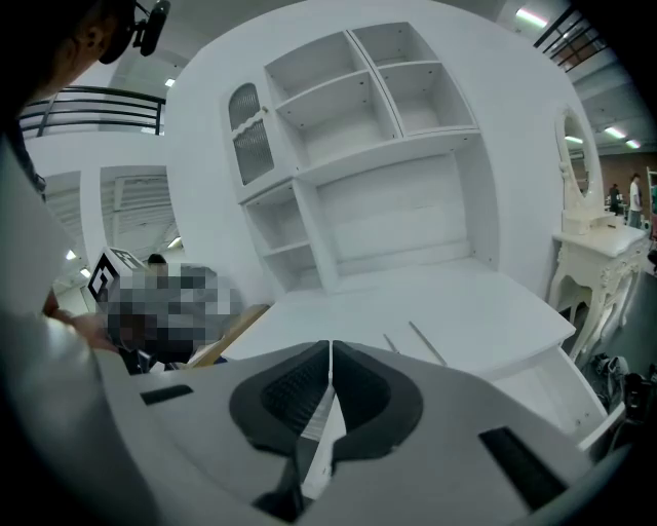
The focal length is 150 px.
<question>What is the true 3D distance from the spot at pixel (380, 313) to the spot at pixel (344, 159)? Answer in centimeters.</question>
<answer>~53.1 centimeters</answer>
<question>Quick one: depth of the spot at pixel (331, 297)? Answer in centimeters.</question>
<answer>The depth is 65.6 centimeters.</answer>
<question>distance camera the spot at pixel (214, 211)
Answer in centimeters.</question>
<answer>The depth is 102.2 centimeters.</answer>
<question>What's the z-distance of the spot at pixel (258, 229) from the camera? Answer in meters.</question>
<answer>It's roughly 0.691 meters from the lens.</answer>
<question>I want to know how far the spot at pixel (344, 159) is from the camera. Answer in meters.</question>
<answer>About 0.483 meters.</answer>
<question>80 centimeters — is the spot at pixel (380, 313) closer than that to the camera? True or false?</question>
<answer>true</answer>
